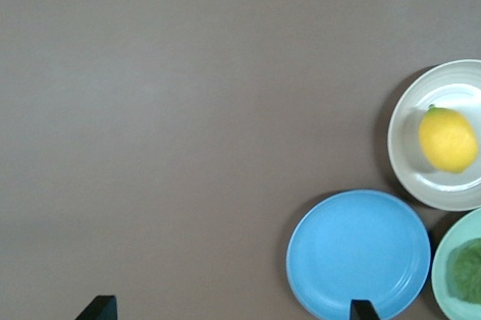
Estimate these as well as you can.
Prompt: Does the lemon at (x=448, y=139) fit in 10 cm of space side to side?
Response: yep

